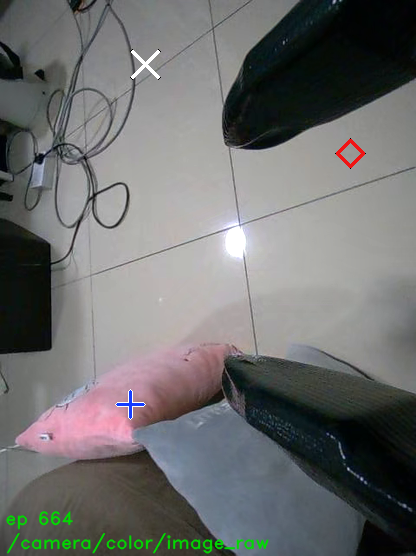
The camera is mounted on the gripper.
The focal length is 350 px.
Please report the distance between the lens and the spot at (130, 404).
I'd say 489 mm.
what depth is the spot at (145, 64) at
About 1014 mm from the camera.
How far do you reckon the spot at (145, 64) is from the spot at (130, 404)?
They're about 952 mm apart.
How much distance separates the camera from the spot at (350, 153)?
672 mm, roughly.
